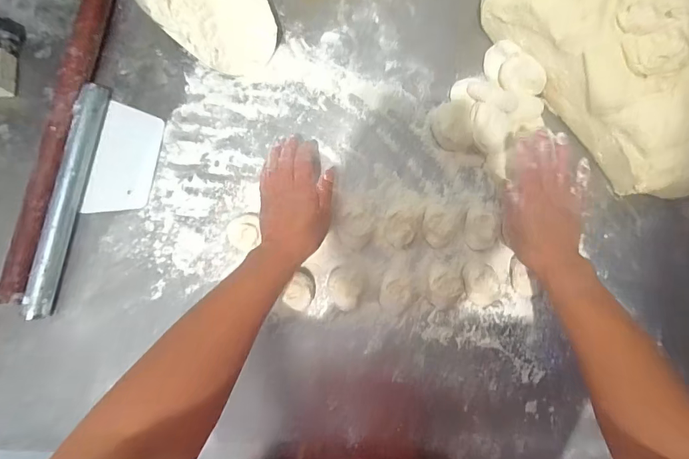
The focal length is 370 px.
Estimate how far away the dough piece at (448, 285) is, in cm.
48.3
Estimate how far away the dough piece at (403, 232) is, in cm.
48.4
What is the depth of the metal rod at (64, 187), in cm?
46.6
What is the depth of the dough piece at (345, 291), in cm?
47.4
